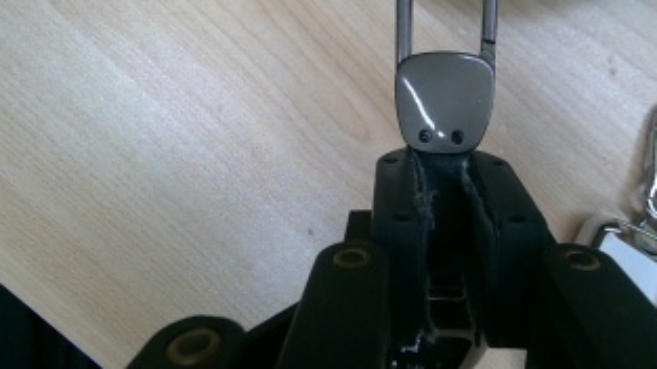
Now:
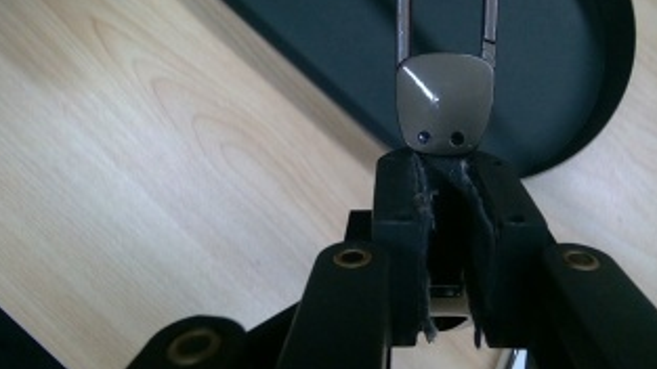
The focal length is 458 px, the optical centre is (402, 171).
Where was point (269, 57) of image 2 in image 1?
out of view
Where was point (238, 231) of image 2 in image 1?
[189, 62]
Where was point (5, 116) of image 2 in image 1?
out of view
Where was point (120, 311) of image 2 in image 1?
[31, 176]
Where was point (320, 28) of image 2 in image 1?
out of view
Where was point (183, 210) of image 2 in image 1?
[108, 31]
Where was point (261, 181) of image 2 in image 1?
out of view
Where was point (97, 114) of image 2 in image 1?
out of view
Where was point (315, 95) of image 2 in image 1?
out of view
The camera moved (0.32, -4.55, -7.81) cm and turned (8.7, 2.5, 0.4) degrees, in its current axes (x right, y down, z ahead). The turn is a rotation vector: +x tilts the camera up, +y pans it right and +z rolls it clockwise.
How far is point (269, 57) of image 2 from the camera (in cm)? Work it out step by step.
In image 1: out of view, so can't triangulate
Depth by eye ~ 24.8 cm
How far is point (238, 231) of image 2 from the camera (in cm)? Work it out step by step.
In image 1: (189, 62)
Lens distortion: small
With the camera's turn undone = (189, 62) rotated by (-8.7, -2.5, -0.4) degrees = (169, 133)
Shift in y = 133 - 231 = -98 px
Pixels from centre = 133 - 171 = -38 px
Depth = (focal length * move down - pixels from centre * move ahead) / shift = (458 * (-4.55) - (-38) * (-7.81)) / (-98) = (-2083.9 - 296.78) / (-98) = -2380.68 / (-98) = 24.3 cm
